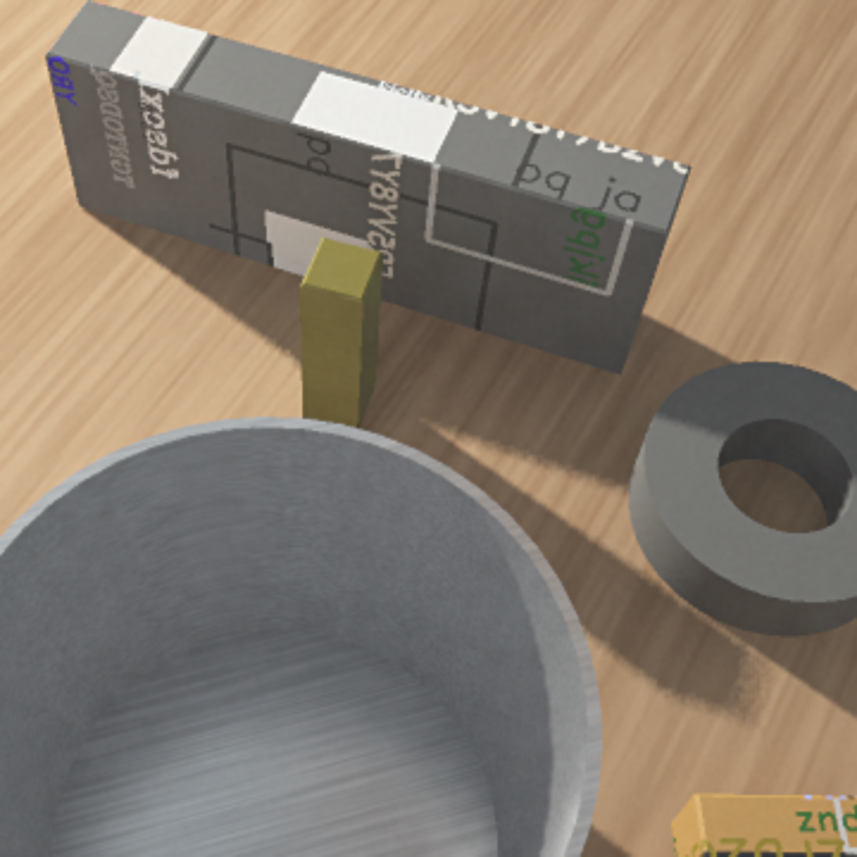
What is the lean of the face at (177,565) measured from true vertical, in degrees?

4°.

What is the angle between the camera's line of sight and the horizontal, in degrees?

57°.

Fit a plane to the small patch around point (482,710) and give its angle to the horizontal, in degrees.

83°.

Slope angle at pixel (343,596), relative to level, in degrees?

84°.

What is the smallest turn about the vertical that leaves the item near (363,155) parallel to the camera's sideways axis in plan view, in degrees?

19°.

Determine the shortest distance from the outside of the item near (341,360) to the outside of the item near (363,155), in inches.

1 in.

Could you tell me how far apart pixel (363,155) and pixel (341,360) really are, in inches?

2 in.

